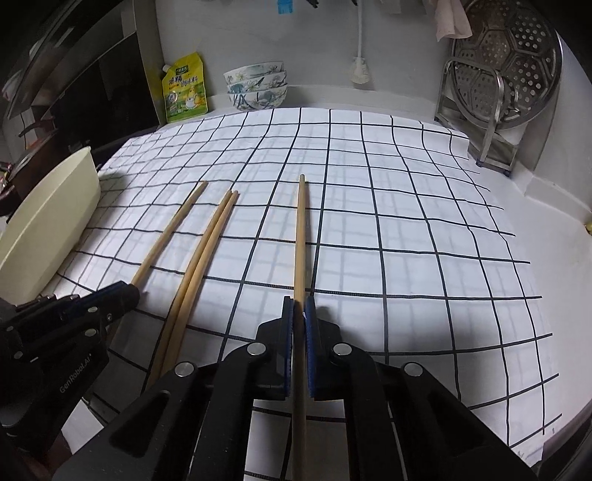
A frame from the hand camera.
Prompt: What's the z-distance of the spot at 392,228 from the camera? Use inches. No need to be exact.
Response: I'd say 7 inches.

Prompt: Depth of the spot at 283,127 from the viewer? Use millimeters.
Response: Depth: 305 millimeters.

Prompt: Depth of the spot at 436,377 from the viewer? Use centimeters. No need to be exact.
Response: Around 10 centimeters.

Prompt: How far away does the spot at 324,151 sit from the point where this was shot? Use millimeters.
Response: Its depth is about 257 millimeters.

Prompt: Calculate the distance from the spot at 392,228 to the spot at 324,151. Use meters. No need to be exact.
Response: Roughly 0.14 meters.

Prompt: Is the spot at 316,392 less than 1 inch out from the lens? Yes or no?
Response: No

